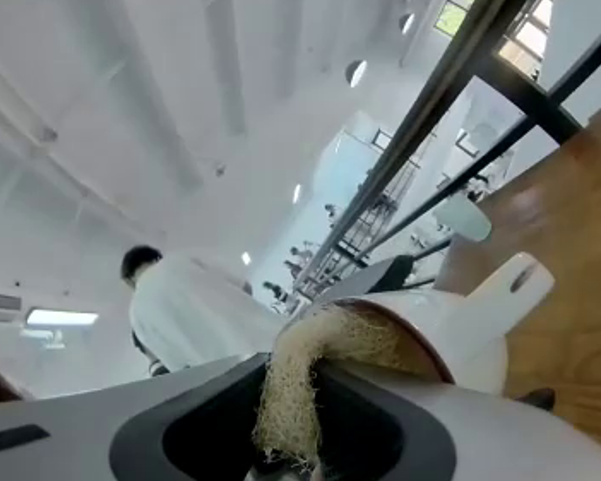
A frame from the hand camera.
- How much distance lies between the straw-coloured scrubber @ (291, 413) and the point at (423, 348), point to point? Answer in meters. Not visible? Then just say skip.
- 0.06m
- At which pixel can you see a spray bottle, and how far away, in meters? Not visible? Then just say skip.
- skip
